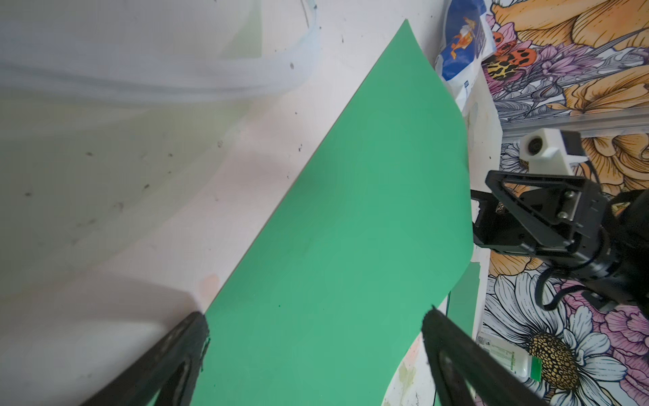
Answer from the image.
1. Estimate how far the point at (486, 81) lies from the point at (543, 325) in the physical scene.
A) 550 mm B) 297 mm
A
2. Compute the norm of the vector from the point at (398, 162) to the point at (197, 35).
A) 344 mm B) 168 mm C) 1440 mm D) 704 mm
B
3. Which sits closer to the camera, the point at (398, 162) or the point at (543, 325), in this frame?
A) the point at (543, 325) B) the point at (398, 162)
B
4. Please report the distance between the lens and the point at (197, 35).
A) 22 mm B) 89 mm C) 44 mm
B
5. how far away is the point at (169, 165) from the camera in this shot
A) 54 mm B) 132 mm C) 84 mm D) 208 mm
C
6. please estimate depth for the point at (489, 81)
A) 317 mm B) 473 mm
B
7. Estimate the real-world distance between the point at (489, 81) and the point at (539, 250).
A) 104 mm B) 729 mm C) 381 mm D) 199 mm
C
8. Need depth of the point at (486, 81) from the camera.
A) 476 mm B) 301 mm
A
